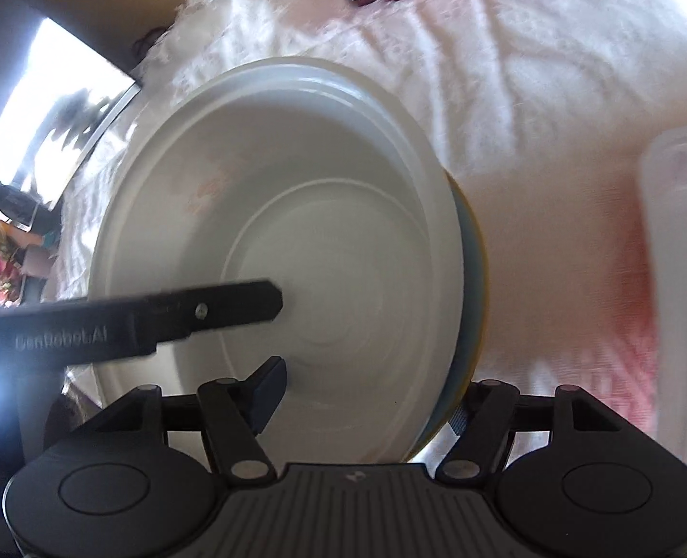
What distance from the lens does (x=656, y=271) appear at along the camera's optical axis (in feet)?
0.379

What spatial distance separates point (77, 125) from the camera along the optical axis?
0.486 meters

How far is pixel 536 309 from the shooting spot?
0.148m

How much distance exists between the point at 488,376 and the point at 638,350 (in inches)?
2.90

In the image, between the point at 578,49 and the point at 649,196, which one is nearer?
the point at 649,196

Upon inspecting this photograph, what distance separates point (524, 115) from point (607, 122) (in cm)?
5.0

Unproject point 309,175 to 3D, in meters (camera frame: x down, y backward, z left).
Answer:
(-0.038, -0.128, 0.013)

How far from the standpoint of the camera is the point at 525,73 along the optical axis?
175mm

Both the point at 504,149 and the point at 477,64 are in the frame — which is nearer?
the point at 504,149

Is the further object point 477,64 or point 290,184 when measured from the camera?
point 477,64

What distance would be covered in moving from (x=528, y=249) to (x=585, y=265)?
3.0cm

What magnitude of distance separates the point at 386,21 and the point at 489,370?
300 mm

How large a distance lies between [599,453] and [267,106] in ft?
0.442

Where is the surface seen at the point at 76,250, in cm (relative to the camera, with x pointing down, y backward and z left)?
(-5.8, -59.9, 56.4)

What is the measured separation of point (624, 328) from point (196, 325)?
0.175 meters

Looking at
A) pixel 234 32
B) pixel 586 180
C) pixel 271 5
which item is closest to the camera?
pixel 586 180

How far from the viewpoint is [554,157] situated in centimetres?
15.7

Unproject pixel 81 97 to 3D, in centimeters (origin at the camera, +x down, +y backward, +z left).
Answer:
(-29.7, -41.3, 43.5)

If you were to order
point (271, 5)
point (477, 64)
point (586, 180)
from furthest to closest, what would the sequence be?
point (271, 5) → point (477, 64) → point (586, 180)

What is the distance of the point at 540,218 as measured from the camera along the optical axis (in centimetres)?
15.6

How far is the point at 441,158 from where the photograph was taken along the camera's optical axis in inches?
7.76

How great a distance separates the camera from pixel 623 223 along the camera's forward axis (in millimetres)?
129

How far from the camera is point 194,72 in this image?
0.403 m
